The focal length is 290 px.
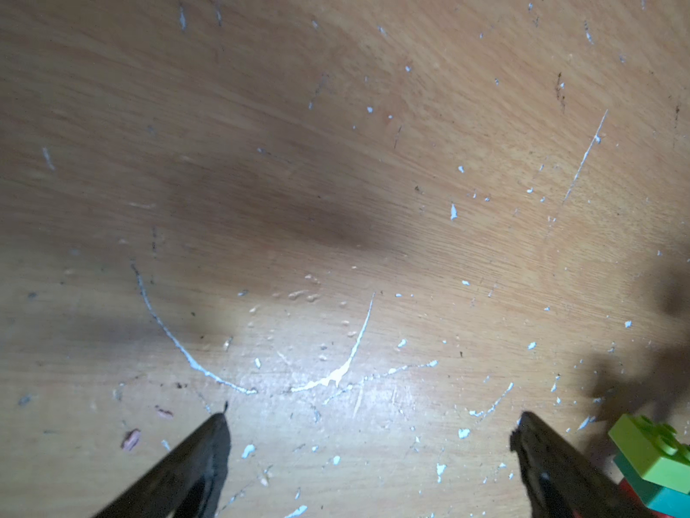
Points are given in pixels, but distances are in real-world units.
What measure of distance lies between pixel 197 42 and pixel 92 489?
16.9cm

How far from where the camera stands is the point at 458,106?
0.467ft

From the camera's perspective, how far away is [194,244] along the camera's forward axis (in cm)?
12.0

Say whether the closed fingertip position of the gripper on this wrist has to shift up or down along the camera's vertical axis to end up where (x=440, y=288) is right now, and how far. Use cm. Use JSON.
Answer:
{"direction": "up", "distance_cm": 3.6}

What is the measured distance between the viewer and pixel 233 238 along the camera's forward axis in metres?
0.12

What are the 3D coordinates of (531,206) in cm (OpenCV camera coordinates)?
(11.2, -2.9, 16.6)

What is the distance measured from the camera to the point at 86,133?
10.5 centimetres

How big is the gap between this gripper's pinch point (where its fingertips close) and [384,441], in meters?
0.09

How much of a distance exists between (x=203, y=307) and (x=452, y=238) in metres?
0.12

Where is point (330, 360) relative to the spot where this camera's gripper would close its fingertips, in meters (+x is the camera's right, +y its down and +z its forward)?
(-0.014, -0.004, 0.051)

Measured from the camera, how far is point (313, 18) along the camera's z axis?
11.8 centimetres

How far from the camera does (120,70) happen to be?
0.10 metres

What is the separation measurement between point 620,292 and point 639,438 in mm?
95

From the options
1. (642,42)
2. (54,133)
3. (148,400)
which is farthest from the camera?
(642,42)

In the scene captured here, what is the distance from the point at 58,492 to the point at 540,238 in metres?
0.26

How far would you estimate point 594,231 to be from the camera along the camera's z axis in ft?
0.61

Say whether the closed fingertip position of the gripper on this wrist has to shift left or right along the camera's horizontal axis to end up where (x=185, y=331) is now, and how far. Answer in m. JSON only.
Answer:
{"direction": "left", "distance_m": 0.073}

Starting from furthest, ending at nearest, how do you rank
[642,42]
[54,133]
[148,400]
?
[642,42] → [148,400] → [54,133]

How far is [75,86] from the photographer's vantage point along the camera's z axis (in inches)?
4.03

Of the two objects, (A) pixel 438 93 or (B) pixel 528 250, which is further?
(B) pixel 528 250

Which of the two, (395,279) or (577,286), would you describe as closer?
(395,279)

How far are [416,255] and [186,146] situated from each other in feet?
0.36

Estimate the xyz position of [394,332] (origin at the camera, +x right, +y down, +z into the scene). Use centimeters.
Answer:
(2.7, 3.7, 15.3)

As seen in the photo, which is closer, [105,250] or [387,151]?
[105,250]

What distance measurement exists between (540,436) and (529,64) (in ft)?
0.55

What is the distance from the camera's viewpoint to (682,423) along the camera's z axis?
27.0cm

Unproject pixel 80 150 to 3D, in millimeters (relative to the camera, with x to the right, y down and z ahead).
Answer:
(-89, -34, 106)
